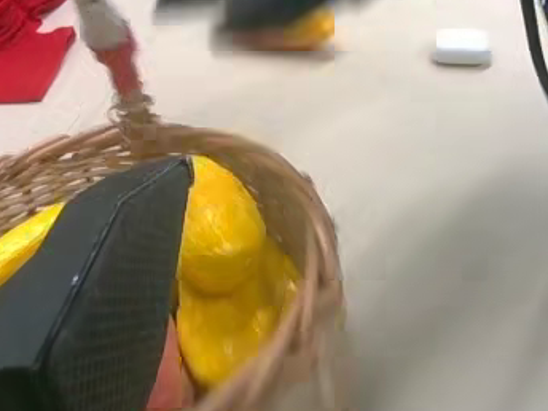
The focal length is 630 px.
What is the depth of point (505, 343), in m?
0.343
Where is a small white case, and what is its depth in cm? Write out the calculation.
Position in the image: (464, 43)
Edge pixels: (435, 48), (489, 48)
Size in pixels = 489 − 435 = 54 px
Actual size ≈ 5.0 cm
Distance from the camera = focal length × actual size / size in pixels = 630 × 5.0 / 54 = 58.3 cm
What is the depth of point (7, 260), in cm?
27.2
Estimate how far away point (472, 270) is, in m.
0.386
